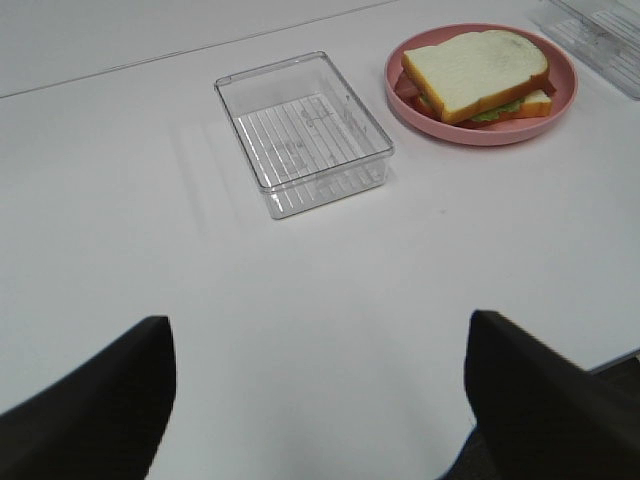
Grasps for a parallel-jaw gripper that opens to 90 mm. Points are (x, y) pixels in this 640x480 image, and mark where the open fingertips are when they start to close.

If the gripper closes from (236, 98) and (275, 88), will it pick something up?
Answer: No

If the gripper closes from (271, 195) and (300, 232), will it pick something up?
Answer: No

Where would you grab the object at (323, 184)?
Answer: [[333, 129], [397, 136]]

